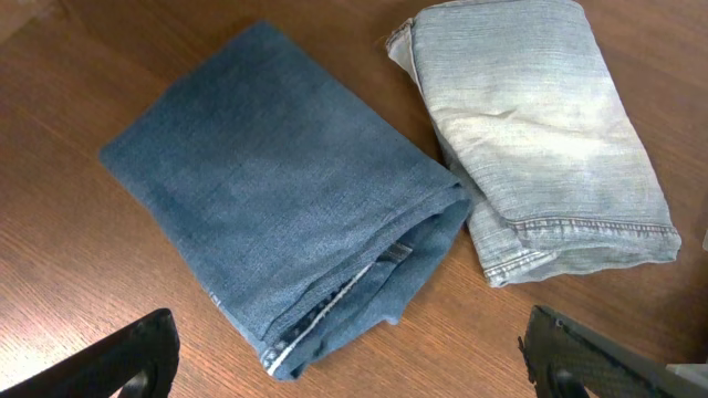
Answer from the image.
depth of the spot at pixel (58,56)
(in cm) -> 35.6 centimeters.
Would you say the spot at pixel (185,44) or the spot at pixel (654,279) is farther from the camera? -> I think the spot at pixel (185,44).
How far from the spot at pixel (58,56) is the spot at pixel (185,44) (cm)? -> My estimate is 12.6 centimeters.
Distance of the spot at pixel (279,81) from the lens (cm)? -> 27.7 centimeters or so.
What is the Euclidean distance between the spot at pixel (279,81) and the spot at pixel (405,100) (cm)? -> Approximately 12.5 centimeters.
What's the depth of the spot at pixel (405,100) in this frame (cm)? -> Depth: 34.3 centimeters.
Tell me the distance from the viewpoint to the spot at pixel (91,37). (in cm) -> About 36.5 centimeters from the camera.
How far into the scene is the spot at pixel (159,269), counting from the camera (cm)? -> Estimated at 28.9 centimeters.
